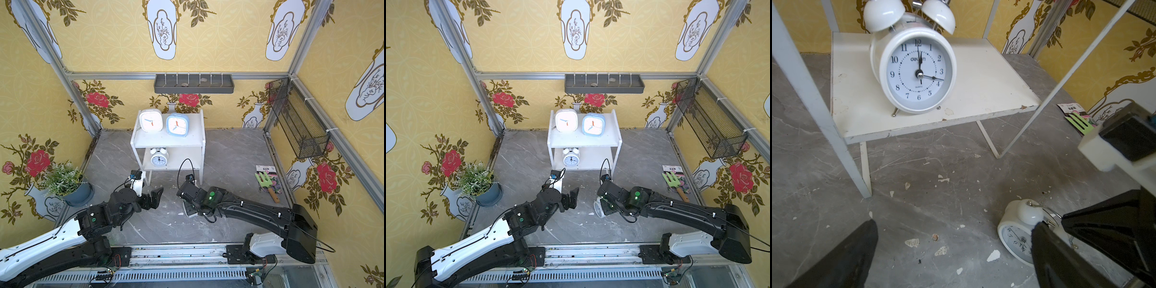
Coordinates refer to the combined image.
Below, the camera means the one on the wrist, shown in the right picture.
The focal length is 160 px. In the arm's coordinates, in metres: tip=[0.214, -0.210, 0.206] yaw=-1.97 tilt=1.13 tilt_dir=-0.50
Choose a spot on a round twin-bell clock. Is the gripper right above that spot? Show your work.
Round twin-bell clock: at (918, 72)
Going straight down, the gripper lands at: (922, 255)
Offset right in the image ≈ -0.035 m
Offset up in the image ≈ 0.121 m
Image right, in the arm's axes = (cos(yaw), sin(yaw)) = (cos(-1.97), sin(-1.97)) = (-0.389, -0.921)
Image up, in the arm's axes = (-sin(yaw), cos(yaw)) = (0.921, -0.389)
Move = offset right · image right + offset up · image up = -0.035 · (-0.389, -0.921) + 0.121 · (0.921, -0.389) = (0.125, -0.015) m
New position = tip + move = (0.214, -0.210) + (0.125, -0.015) = (0.339, -0.225) m
Length of the move = √(0.125² + (-0.015)²) = 0.126 m
Lined up (within 0.02 m)? 0.126 ≥ 0.02, so no
